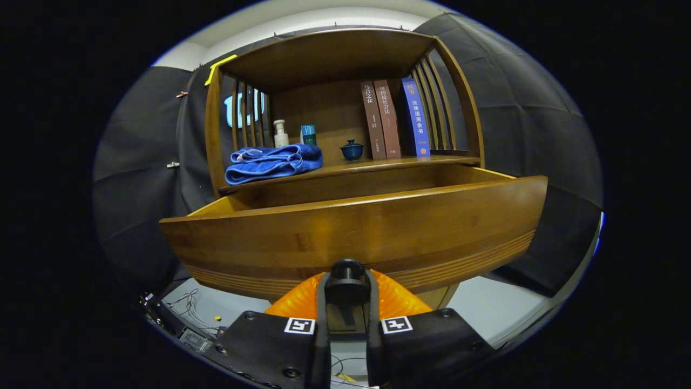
Which of the drawer seen at (356, 232) and the countertop seen at (378, 163) is at the greater distance from the camera?
=> The countertop.
Which of the spot at pixel (284, 167) and the small blue lidded cup seen at (352, 149) is at the greater distance from the camera?
=> The small blue lidded cup seen at (352, 149).
Which of the folded blue towel seen at (272, 162) and the spot at pixel (210, 261) is at the greater distance from the camera?
=> The folded blue towel seen at (272, 162).
Which of the spot at pixel (460, 278) and the spot at pixel (244, 87) is at the greater distance from the camera?
=> The spot at pixel (244, 87).
Which of the spot at pixel (214, 123) and the spot at pixel (219, 285) is at the greater distance from the camera?
=> The spot at pixel (214, 123).
what's the real distance the folded blue towel seen at (272, 162) to the spot at pixel (284, 167)
=> 2.6 cm.
